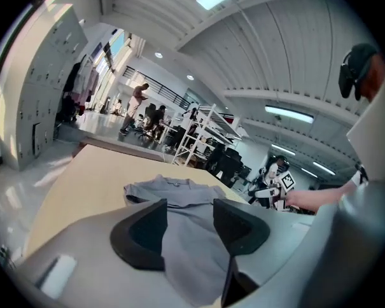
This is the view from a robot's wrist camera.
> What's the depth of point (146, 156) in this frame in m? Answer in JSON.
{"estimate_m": 2.11}
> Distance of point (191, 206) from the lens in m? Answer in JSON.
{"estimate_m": 0.32}
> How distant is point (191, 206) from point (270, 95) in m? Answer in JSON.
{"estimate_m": 2.74}
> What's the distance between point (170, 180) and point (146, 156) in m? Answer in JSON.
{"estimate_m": 1.90}
